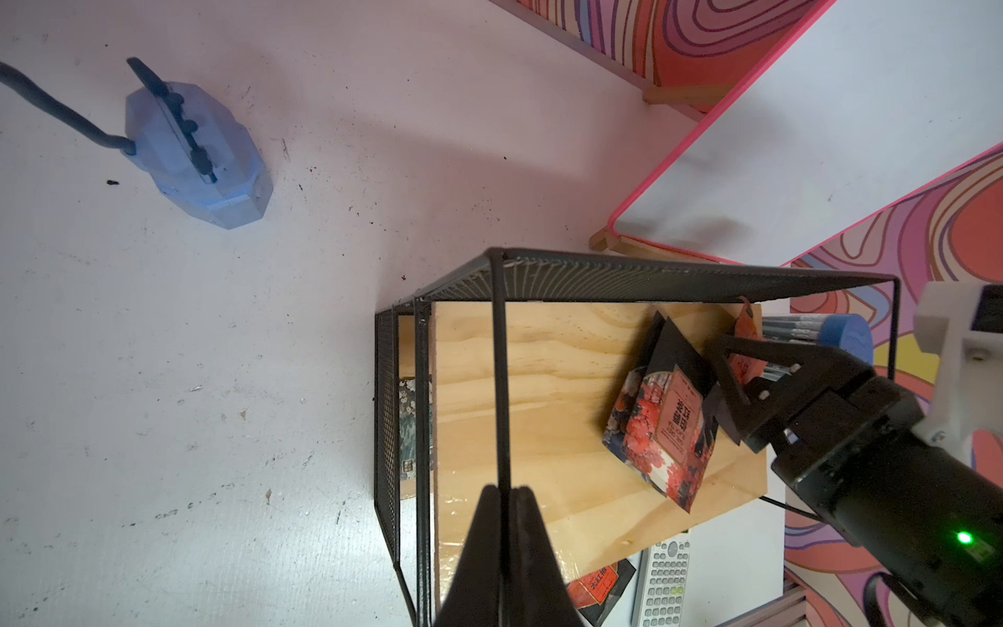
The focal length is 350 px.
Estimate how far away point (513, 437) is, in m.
0.190
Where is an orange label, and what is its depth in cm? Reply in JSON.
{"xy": [680, 406], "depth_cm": 23.3}
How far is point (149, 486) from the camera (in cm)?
24.0
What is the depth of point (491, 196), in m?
0.364
